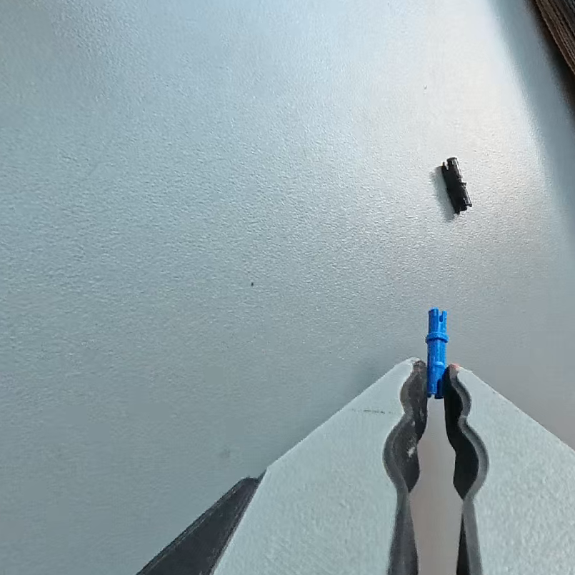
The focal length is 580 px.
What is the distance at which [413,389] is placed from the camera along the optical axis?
12.2cm

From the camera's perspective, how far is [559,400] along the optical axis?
7.42 inches

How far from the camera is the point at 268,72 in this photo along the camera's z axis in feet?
0.546

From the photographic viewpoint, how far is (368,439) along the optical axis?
0.102 meters

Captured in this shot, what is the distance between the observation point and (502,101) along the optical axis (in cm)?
23.1

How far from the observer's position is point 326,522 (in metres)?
0.083

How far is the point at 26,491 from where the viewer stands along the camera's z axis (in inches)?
4.00
